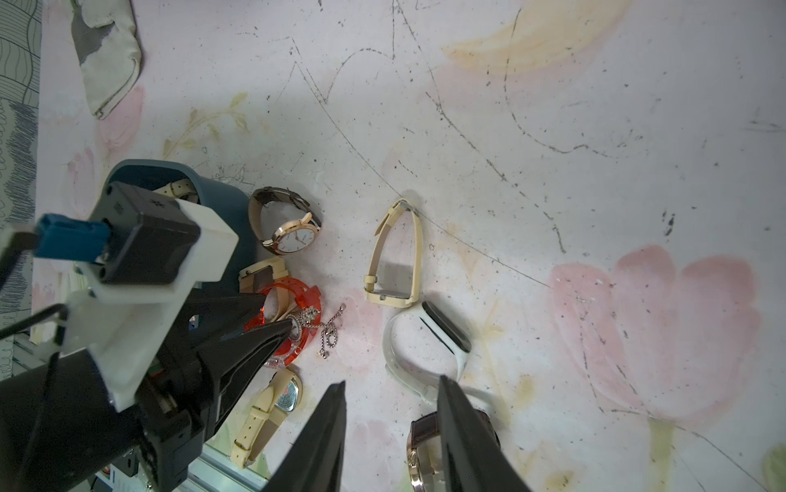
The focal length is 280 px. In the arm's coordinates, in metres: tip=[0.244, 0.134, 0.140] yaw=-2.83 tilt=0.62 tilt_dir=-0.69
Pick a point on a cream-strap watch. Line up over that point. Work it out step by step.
Cream-strap watch: at (380, 296)
Spot straight below the gripper: (446, 323)
Error right in the image ≈ -0.044 m
Error up in the image ≈ 0.019 m
Image right, in the arm's axes = (cos(yaw), sin(yaw)) = (cos(-2.83), sin(-2.83)) = (-0.952, -0.307)
Image up, in the arm's axes = (-sin(yaw), cos(yaw)) = (0.307, -0.952)
Move = error right × image right + error up × image up = -0.044 × (-0.952, -0.307) + 0.019 × (0.307, -0.952) = (0.048, -0.005) m
Goal = tip + move = (0.244, 0.134) + (0.048, -0.005) = (0.292, 0.129) m
Distance to move = √(0.048² + (-0.005)²) = 0.048 m
Lined up before the move (within 0.02 m)? 0.048 ≥ 0.02, so no
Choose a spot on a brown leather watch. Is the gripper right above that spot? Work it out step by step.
Brown leather watch: at (296, 234)
Spot straight below the gripper: (446, 323)
Error right in the image ≈ -0.128 m
Error up in the image ≈ 0.062 m
Image right, in the arm's axes = (cos(yaw), sin(yaw)) = (cos(-2.83), sin(-2.83)) = (-0.952, -0.307)
Image up, in the arm's axes = (-sin(yaw), cos(yaw)) = (0.307, -0.952)
Move = error right × image right + error up × image up = -0.128 × (-0.952, -0.307) + 0.062 × (0.307, -0.952) = (0.141, -0.020) m
Goal = tip + move = (0.244, 0.134) + (0.141, -0.020) = (0.385, 0.114) m
Distance to move = √(0.141² + (-0.020)²) = 0.142 m
Lined up (within 0.02 m)? 0.142 ≥ 0.02, so no
